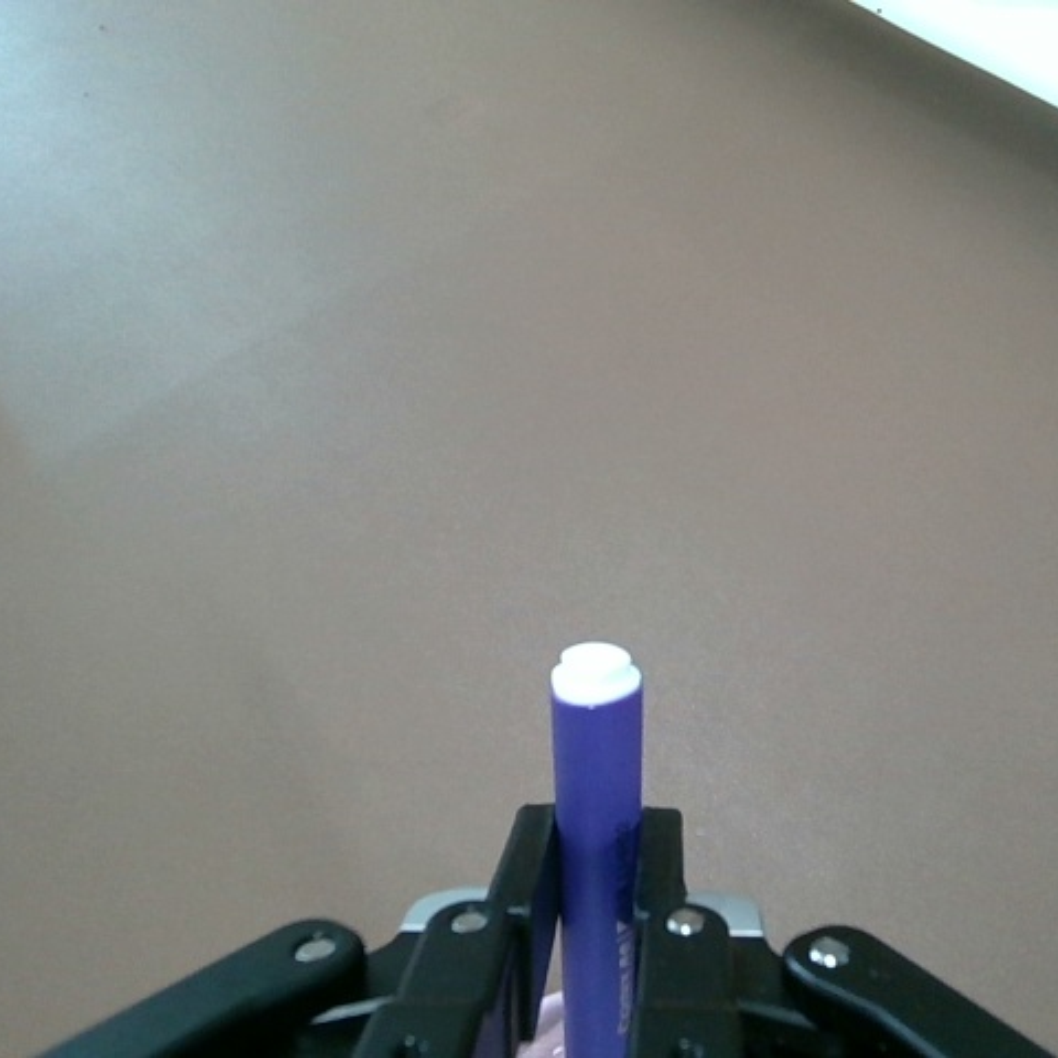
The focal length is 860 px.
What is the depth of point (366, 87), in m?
0.54
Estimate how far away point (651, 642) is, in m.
0.34
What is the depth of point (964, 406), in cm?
39.6
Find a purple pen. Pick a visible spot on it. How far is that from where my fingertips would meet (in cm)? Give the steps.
Where the fingertips would meet: pixel (596, 861), depth ~ 16.4 cm
Purple pen: pixel (596, 684), depth ~ 14.2 cm
Ahead = object depth - fingertip depth = 14.2 - 16.4 = -2.2 cm
Right of the fingertips ~ 0.1 cm
Down from the fingertips ~ -3.8 cm
Straight-line distance = sqrt(ahead**2 + right**2 + down**2) = sqrt((-2.2)**2 + 0.1**2 + (-3.8)**2) = 4.4 cm
